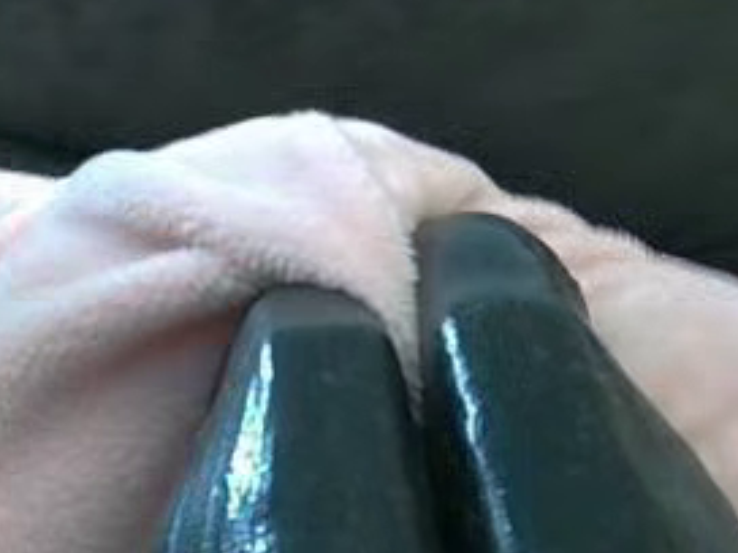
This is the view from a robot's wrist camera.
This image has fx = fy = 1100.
- pixel (x=99, y=199) camera distance (centimeters): 9.3
- depth reading for pixel (x=638, y=342) (centimeters): 10.0
- camera range gap pixel (x=438, y=158) over pixel (x=269, y=302) (centimeters): 2.7
- pixel (x=278, y=250) ↔ pixel (x=52, y=454) distance (centimeters): 2.4
- distance pixel (x=438, y=158) to pixel (x=269, y=302) (centimeters): 3.3
- pixel (x=52, y=454) depth (centimeters): 8.3
- pixel (x=126, y=459) observed depth (centimeters): 8.4
